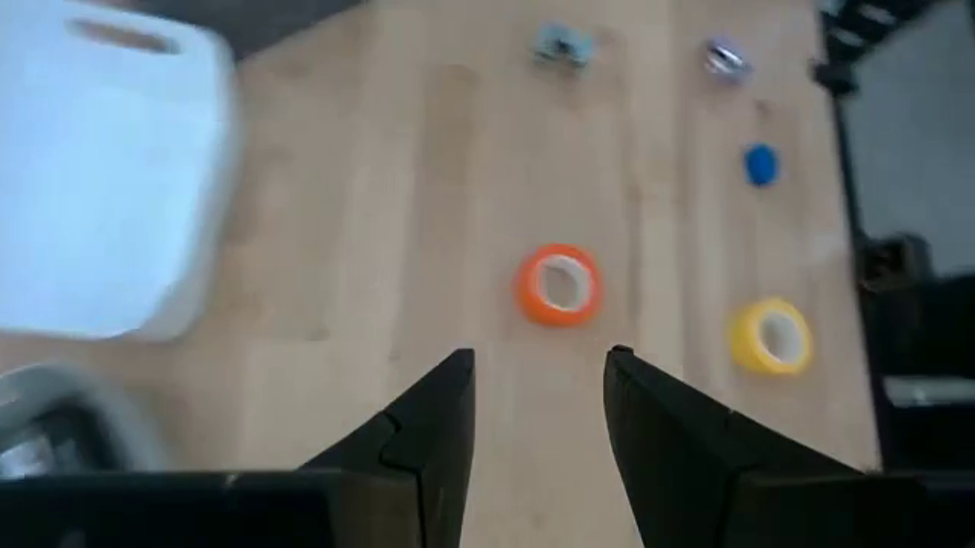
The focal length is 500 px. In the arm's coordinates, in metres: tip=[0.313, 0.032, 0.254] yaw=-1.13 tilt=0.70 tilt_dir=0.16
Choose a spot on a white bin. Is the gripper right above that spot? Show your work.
White bin: at (119, 131)
Spot straight below the gripper: (427, 418)
Error right in the picture ≈ -0.229 m
Error up in the picture ≈ 0.197 m
Picture right, in the arm's axes = (cos(yaw), sin(yaw)) = (cos(-1.13), sin(-1.13)) = (0.427, -0.904)
Picture up, in the arm's axes = (-sin(yaw), cos(yaw)) = (0.904, 0.427)
Move = error right × picture right + error up × picture up = -0.229 × (0.427, -0.904) + 0.197 × (0.904, 0.427) = (0.080, 0.291) m
Goal = tip + move = (0.313, 0.032) + (0.080, 0.291) = (0.393, 0.323) m
Distance to move = √(0.080² + 0.291²) = 0.302 m
Lined up (within 0.02 m)? 0.302 ≥ 0.02, so no
